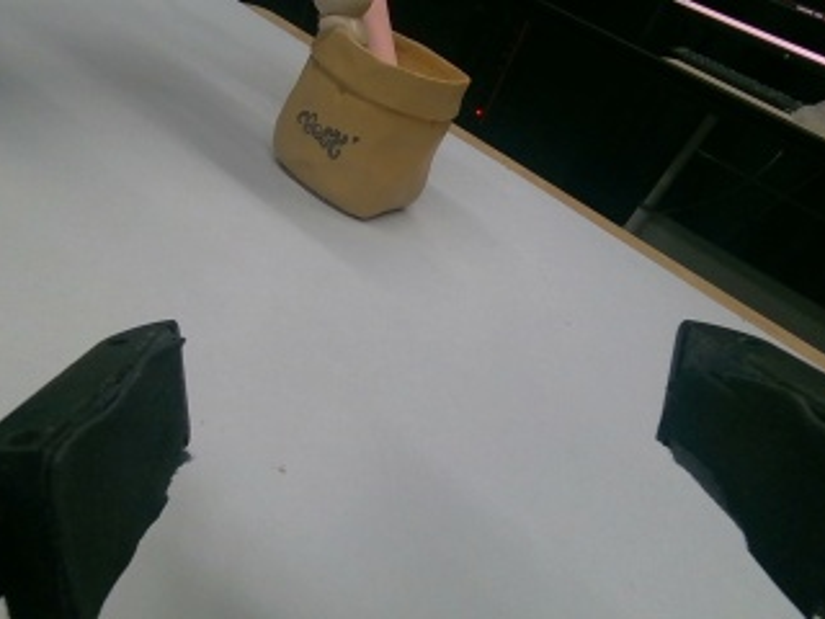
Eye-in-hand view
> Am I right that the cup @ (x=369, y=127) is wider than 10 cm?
No
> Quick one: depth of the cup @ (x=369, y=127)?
About 26.0 cm
